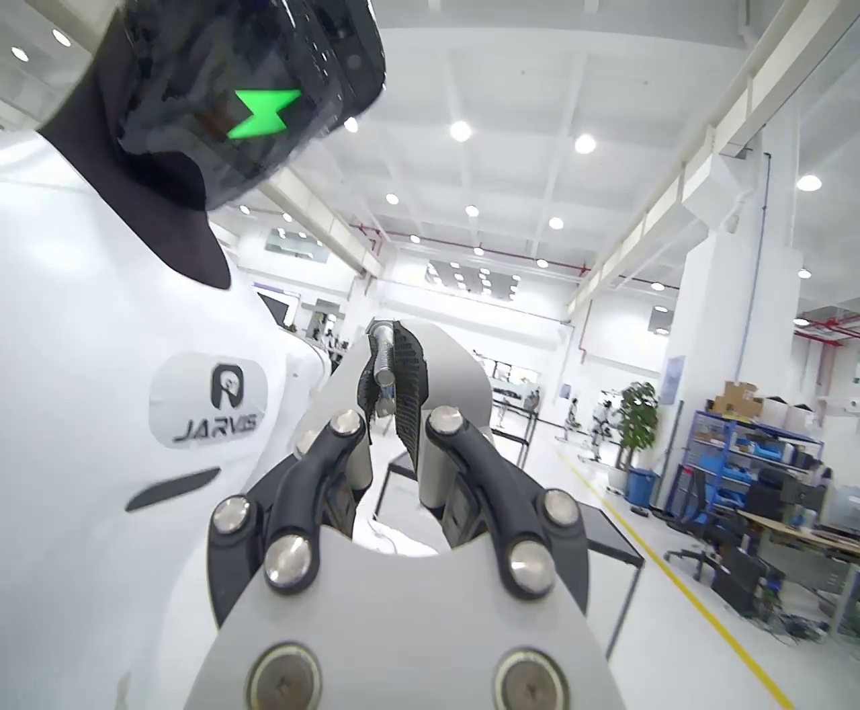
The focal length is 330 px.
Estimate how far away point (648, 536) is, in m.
3.617
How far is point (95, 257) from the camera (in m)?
0.177
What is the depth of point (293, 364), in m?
0.419
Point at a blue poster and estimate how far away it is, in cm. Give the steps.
Position in the image: (676, 363)
Endpoints: (666, 404), (676, 356)
Apparent size = √((676 - 666)² + (404 - 356)²) = 49 px
Real size ≈ 77.5 cm
Depth = focal length × real size / apparent size = 330 × 77.5 / 49 = 521.9 cm
